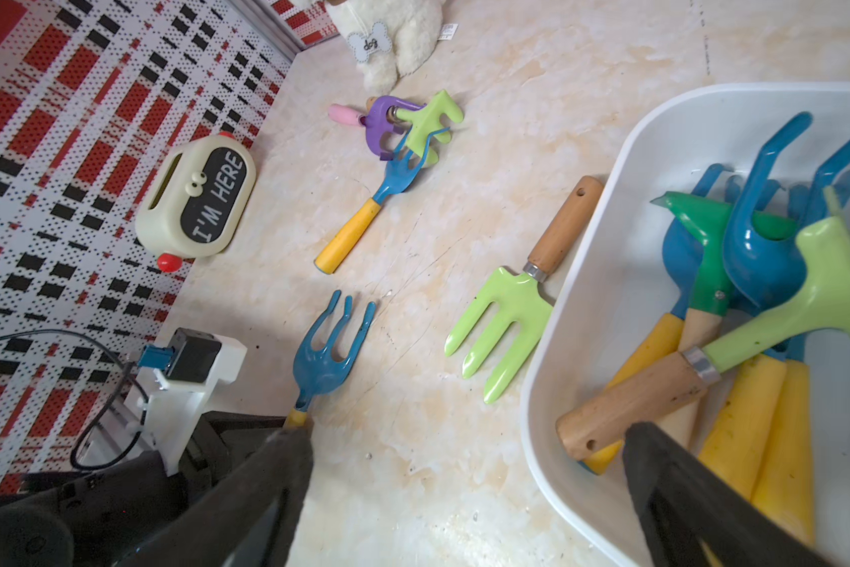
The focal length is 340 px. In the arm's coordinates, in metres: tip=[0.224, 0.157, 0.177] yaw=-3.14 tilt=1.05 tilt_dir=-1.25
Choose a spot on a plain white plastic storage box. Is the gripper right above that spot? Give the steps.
Plain white plastic storage box: at (700, 124)
Going straight down, the gripper lands at: (567, 457)
Error right in the picture ≈ 0.112 m
Error up in the picture ≈ 0.180 m
Picture right, in the arm's axes = (cos(yaw), sin(yaw)) = (cos(-3.14), sin(-3.14)) = (-1.000, -0.002)
Picture up, in the arm's axes = (-sin(yaw), cos(yaw)) = (0.002, -1.000)
Move = error right · picture right + error up · picture up = 0.112 · (-1.000, -0.002) + 0.180 · (0.002, -1.000) = (-0.112, -0.180) m
New position = tip + move = (0.224, 0.157) + (-0.112, -0.180) = (0.112, -0.023) m
Distance to move = √((-0.112)² + (-0.180)²) = 0.212 m
Lined up (within 0.02 m)? 0.212 ≥ 0.02, so no
